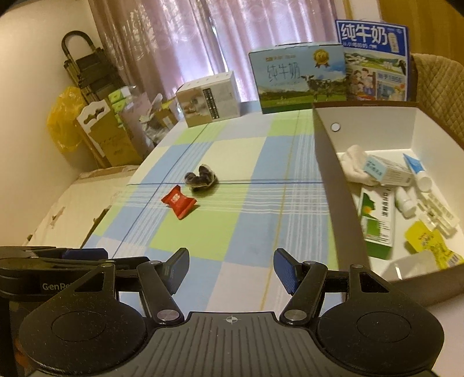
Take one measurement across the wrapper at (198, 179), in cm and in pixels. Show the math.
Physical size ≈ 6.0 cm
Endpoints: (187, 186), (213, 172)
Size in the image = √((213 - 187)² + (186 - 172)²) = 30 px
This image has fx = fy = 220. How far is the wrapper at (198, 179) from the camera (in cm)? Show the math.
Distance from the camera = focal length × physical size / size in the image = 220 × 6.0 / 30 = 44.0 cm
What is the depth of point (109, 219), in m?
0.448
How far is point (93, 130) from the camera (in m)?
1.099
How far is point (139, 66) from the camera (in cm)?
147.4
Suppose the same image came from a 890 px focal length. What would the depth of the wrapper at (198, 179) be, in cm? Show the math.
Distance from the camera = focal length × physical size / size in the image = 890 × 6.0 / 30 = 178.0 cm
